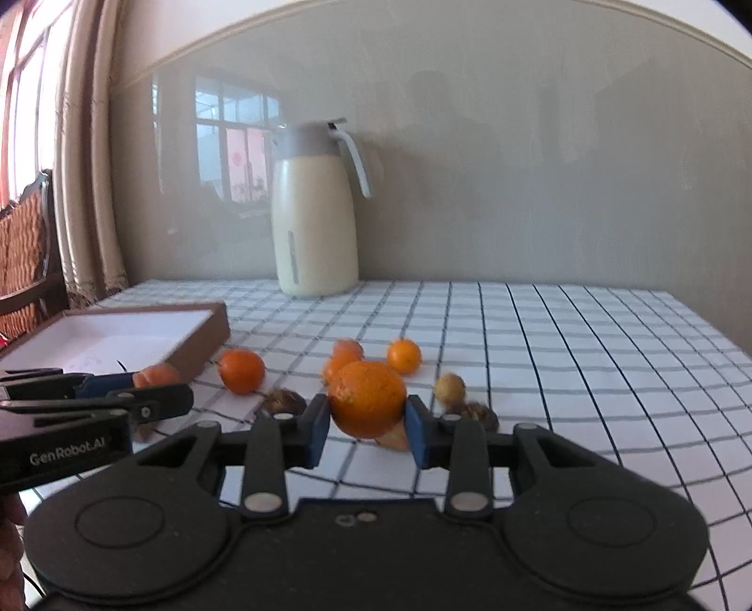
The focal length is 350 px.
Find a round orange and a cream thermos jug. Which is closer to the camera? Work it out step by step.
Round orange: pixel (366, 393), depth ≈ 13.7 cm
Cream thermos jug: pixel (311, 198), depth ≈ 49.2 cm
Compare the depths: 13.7 < 49.2
Answer: round orange
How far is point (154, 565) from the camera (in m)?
0.035
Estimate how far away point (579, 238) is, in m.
0.511
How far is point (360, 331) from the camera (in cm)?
42.1
